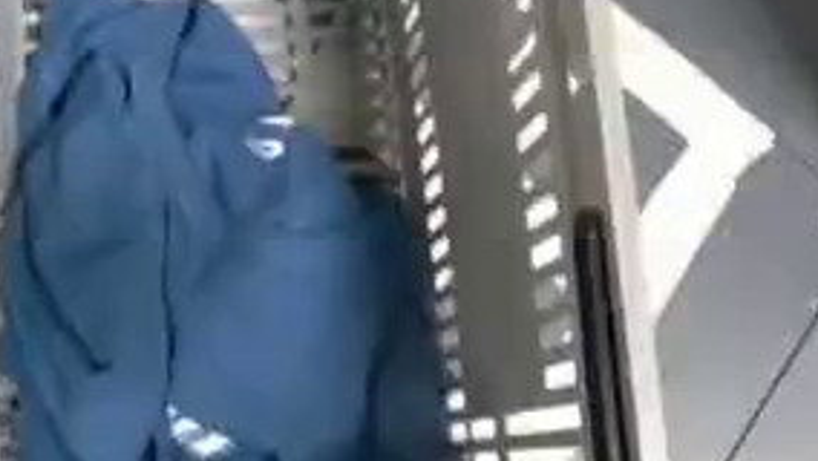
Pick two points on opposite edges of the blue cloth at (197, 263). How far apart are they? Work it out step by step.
Physical size ≈ 21.8 cm
Endpoints: (2, 295), (414, 229)
Size in pixels = √((414 − 2)² + (295 − 229)²) = 417 px
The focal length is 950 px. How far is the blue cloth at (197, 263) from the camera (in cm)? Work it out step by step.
Distance = focal length × physical size ÷ size in pixels = 950 × 21.8 ÷ 417 = 49.7 cm
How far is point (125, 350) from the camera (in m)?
0.473
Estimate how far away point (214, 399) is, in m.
0.477
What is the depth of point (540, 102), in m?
0.364
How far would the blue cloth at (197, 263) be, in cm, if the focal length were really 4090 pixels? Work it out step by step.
Distance = focal length × physical size ÷ size in pixels = 4090 × 21.8 ÷ 417 = 213.8 cm
